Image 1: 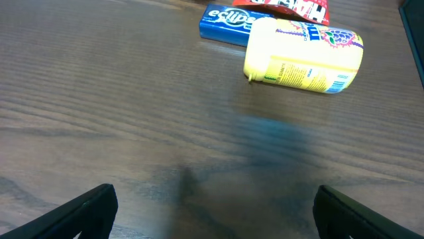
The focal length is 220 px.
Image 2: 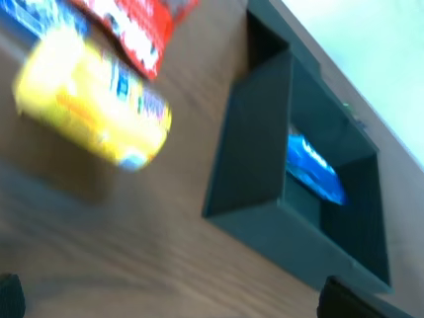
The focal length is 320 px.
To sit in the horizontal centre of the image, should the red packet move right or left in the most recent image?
right
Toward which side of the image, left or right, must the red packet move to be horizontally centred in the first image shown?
left
